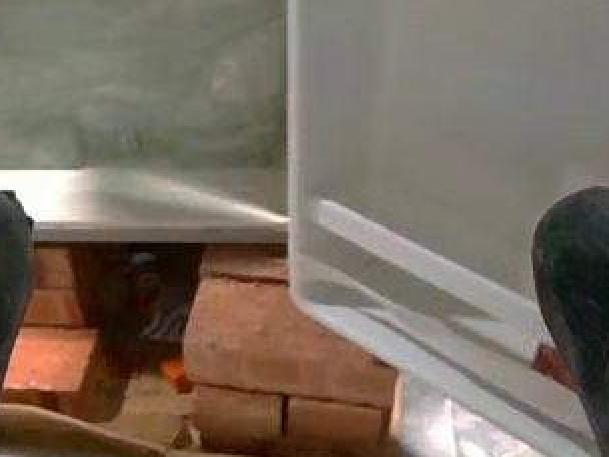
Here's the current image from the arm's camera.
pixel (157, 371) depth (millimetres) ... 986
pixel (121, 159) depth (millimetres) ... 895
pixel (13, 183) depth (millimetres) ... 882
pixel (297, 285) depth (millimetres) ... 698
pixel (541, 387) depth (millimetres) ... 590
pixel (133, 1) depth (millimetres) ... 766
